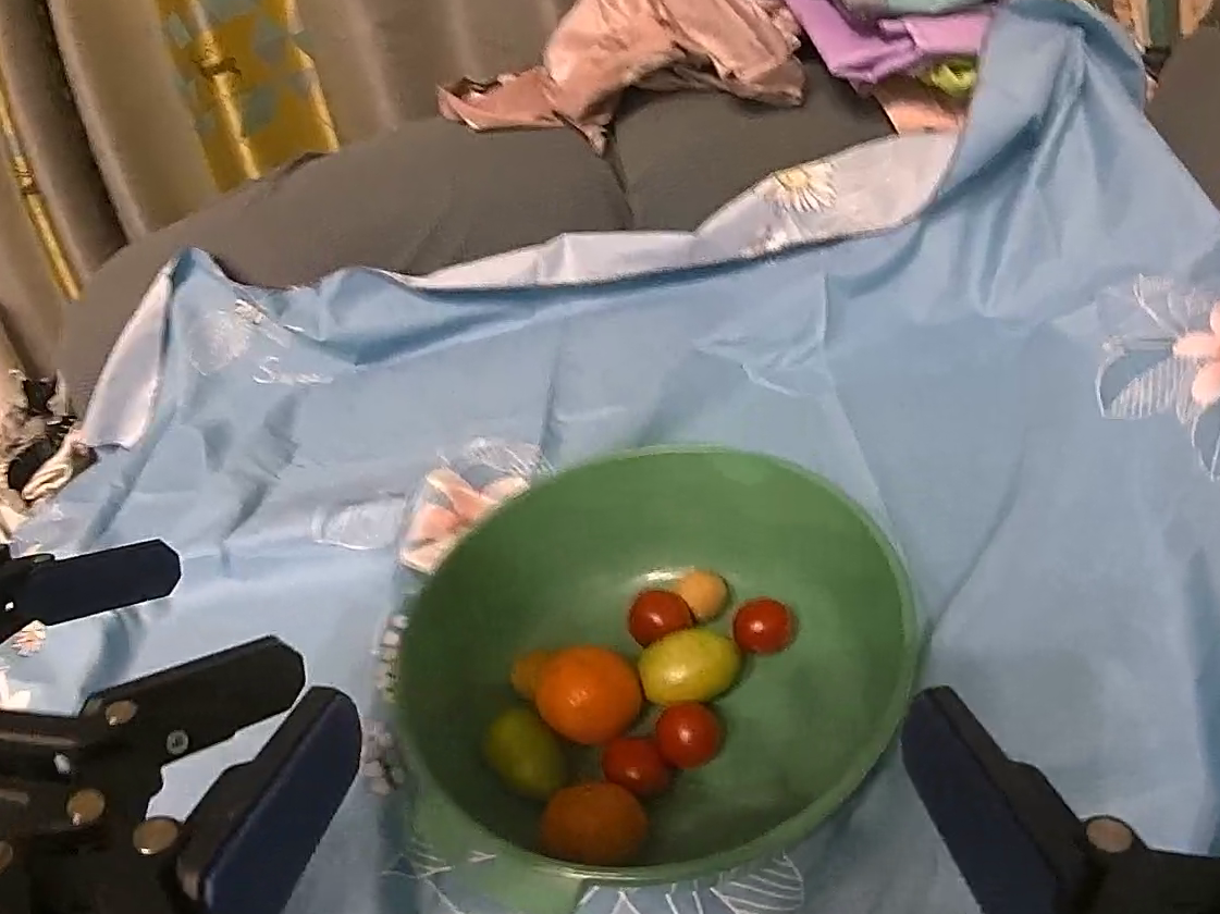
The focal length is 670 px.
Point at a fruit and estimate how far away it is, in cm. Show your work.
Location: (626, 709)
Opposite edges: (537, 679), (639, 712)
Span in pixels = sqrt((639 - 537)^2 + (712 - 679)^2) = 107 px
Physical span: about 4.7 cm
Depth = focal length * physical span / span in pixels = 670 * 4.7 / 107 = 29.4 cm
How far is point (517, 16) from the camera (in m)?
0.802
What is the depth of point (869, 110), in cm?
54.0
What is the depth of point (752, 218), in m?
0.532
